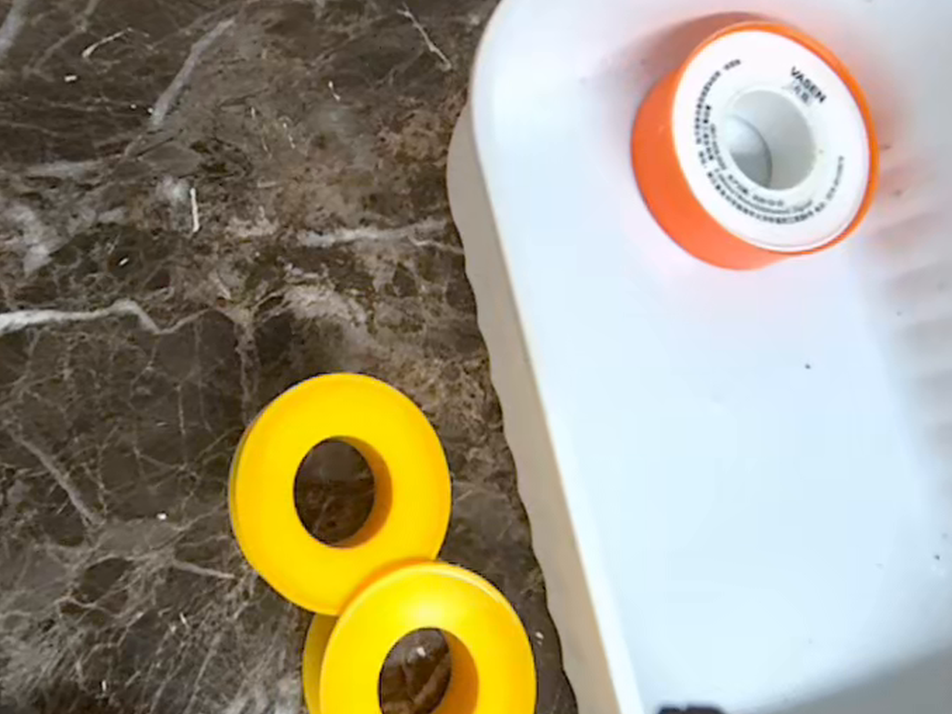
width of the spool near [750, 130]?
Approximately 7.0 cm.

Guess how far the spool near [750, 130] is from the lens.
Approximately 29.9 cm.

Can you tell how far the white storage box is from the camera?
Approximately 29.7 cm.

